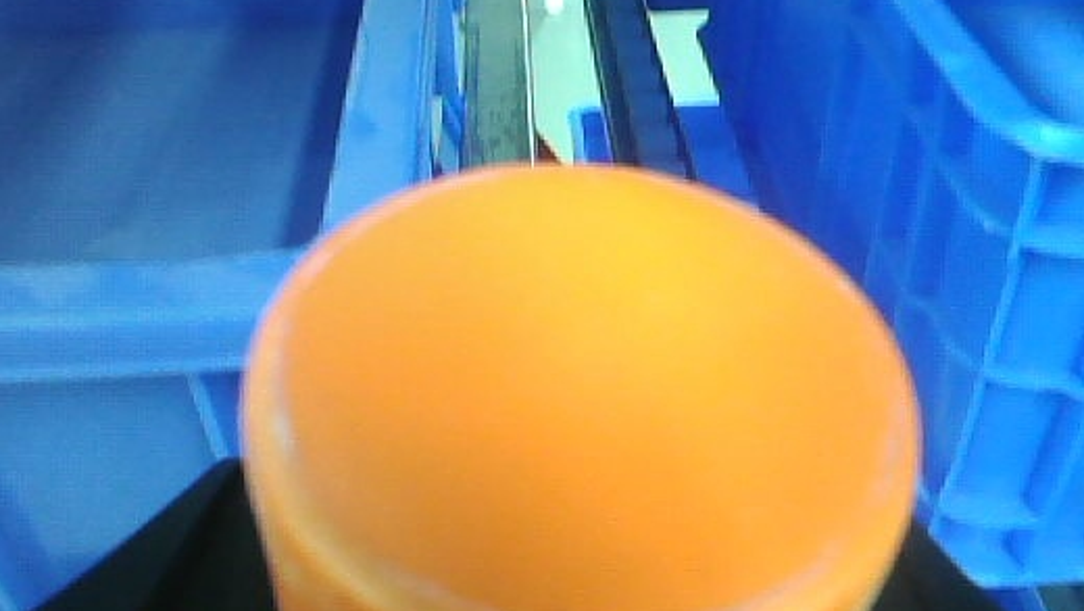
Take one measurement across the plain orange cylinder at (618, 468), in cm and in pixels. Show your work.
Real size ~ 4.7 cm
Edge pixels: (244, 468), (918, 468)
Size in the image = 918 - 244 = 674 px
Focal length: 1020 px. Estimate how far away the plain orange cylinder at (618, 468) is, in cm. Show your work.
Distance = focal length * real size / size in the image = 1020 * 4.7 / 674 = 7.1 cm
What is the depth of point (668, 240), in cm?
8.5
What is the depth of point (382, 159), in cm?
22.2
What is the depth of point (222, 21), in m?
0.622
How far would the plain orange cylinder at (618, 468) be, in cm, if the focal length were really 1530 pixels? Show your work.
Distance = focal length * real size / size in the image = 1530 * 4.7 / 674 = 10.7 cm
